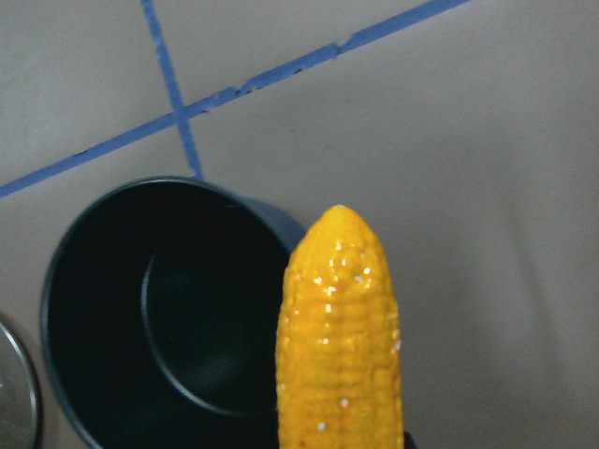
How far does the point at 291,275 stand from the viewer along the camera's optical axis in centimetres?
13.1

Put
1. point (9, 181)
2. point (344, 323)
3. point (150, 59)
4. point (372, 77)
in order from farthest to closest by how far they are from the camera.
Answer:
point (9, 181), point (150, 59), point (372, 77), point (344, 323)

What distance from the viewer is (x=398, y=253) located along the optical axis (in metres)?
0.289

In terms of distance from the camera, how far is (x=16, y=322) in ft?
1.246

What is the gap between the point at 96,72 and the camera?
0.356m

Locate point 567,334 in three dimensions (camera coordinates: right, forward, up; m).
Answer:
(0.162, 0.261, -0.068)

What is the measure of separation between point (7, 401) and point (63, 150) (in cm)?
22.8

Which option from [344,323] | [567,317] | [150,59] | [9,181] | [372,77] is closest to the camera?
[344,323]

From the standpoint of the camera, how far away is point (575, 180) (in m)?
0.261

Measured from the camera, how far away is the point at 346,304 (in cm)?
12.1

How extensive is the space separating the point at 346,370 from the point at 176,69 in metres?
0.291

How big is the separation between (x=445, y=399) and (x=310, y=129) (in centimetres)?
20.3

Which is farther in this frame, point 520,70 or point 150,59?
point 150,59

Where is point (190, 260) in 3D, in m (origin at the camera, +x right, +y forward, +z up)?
(-0.083, 0.325, -0.028)

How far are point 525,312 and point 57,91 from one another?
398 millimetres

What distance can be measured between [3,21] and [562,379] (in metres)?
0.523

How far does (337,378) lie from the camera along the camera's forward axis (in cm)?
11.8

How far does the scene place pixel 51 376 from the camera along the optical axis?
0.866ft

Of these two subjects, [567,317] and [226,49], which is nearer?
[567,317]

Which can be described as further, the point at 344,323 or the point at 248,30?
the point at 248,30

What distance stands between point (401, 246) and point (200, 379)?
177 millimetres

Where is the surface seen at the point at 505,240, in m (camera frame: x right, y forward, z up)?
(0.129, 0.271, -0.011)

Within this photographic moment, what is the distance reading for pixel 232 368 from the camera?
1.041ft
